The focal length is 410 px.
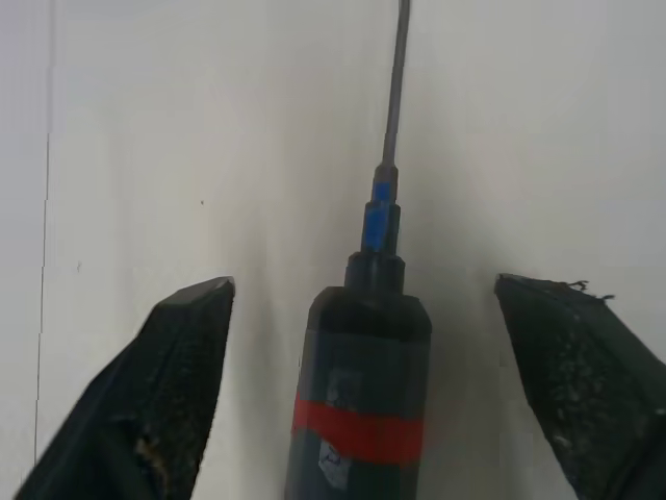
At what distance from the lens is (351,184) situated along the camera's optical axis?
0.451 ft

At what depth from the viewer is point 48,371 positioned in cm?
19.0

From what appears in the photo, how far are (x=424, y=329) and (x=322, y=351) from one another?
0.075 feet

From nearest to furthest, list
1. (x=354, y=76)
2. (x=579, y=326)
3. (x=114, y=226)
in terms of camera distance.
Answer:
(x=579, y=326)
(x=354, y=76)
(x=114, y=226)

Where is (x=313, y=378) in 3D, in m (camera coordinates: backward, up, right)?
(-0.089, -0.027, -0.004)

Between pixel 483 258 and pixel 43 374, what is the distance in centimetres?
20.3

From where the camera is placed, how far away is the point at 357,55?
144 mm

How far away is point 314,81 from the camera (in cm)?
15.0

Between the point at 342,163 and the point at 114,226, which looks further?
the point at 114,226

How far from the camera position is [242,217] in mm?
154

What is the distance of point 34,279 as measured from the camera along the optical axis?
20.3 cm

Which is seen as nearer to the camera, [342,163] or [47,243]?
[342,163]

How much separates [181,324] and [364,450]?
0.144 ft

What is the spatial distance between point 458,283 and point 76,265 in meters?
0.174

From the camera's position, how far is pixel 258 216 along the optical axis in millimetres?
151

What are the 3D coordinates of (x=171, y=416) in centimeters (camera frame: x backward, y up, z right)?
(-6.5, -2.6, -2.6)

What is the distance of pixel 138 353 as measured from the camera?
0.064m

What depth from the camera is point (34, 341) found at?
7.78 inches

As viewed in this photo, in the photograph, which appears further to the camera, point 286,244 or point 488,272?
point 286,244

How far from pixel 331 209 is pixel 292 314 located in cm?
3.7

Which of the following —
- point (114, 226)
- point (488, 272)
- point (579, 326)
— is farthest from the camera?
point (114, 226)

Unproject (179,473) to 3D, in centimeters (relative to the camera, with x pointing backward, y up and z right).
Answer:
(-6.9, -3.8, -2.6)

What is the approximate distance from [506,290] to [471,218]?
0.093ft
